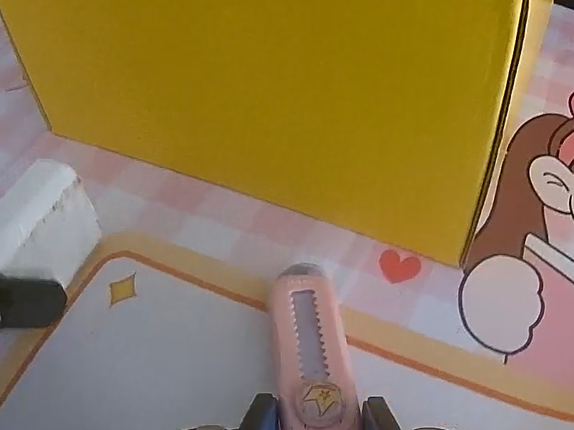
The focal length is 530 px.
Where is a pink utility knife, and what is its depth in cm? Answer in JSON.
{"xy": [314, 371], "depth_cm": 14.7}
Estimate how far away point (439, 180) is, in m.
0.173
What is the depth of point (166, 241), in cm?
21.9
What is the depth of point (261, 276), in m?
0.206
